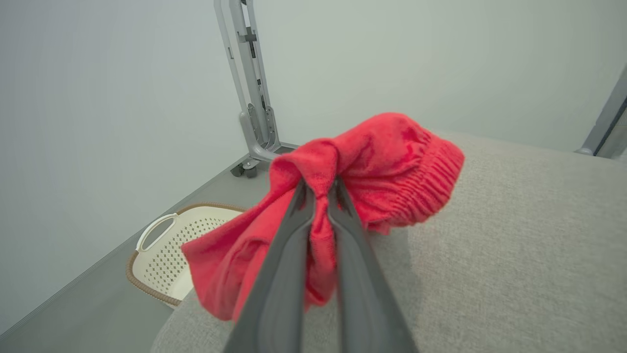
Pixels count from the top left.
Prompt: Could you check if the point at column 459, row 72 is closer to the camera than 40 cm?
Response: No.

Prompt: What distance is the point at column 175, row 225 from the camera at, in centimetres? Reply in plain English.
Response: The camera depth at the point at column 175, row 225 is 61.2 cm.

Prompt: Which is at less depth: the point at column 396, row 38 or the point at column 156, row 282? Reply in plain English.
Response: In this photo, of the point at column 396, row 38 and the point at column 156, row 282, the one closer to the camera is the point at column 156, row 282.

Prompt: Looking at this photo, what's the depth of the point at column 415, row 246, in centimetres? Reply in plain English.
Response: By my estimate, the point at column 415, row 246 is 22.6 cm from the camera.

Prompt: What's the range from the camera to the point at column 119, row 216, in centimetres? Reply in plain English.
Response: The point at column 119, row 216 sits 62.6 cm from the camera.

